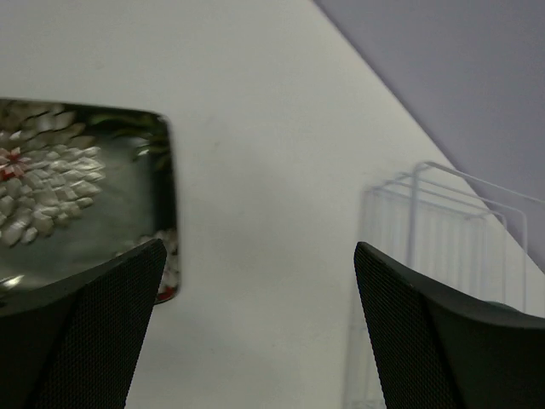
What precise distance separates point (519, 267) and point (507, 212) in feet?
0.384

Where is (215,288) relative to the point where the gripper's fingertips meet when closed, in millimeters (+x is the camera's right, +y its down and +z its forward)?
(-57, 73, 222)

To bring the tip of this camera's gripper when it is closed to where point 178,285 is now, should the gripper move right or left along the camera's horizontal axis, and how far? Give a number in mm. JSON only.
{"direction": "left", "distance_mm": 86}

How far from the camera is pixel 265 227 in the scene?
0.405m

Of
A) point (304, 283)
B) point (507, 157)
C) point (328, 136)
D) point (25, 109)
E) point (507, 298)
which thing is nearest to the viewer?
point (25, 109)

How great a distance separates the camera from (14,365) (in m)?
0.064

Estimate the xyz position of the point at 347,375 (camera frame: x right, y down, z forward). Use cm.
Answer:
(10.1, 22.4, 44.0)

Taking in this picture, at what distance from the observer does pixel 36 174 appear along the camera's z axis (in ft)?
0.972

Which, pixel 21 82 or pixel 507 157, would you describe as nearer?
pixel 21 82

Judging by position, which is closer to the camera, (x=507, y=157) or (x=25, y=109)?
(x=25, y=109)

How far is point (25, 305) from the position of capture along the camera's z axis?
0.250 ft

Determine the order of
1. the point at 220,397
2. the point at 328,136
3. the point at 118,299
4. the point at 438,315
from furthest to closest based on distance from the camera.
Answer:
the point at 328,136, the point at 220,397, the point at 118,299, the point at 438,315

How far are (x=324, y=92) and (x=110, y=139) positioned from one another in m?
0.288

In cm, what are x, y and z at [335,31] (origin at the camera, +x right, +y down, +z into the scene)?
(9.5, -25.6, 48.5)

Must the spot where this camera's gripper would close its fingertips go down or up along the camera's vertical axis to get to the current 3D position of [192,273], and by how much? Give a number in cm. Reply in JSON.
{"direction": "down", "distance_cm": 5.5}

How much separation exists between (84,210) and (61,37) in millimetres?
172

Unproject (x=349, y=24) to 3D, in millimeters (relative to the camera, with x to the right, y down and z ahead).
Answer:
(112, -260, 471)

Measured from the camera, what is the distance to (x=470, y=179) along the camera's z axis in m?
0.596

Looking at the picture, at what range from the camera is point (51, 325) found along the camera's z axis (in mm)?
74

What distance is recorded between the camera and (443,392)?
0.074 m

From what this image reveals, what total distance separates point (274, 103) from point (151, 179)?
0.186 meters

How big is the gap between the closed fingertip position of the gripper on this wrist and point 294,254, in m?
0.276

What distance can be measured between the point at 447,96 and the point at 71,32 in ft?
1.592

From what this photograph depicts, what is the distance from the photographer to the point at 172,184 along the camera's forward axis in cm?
34.6

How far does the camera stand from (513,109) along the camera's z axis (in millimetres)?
451

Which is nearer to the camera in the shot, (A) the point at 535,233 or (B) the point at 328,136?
(B) the point at 328,136

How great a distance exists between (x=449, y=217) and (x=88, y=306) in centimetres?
59.1
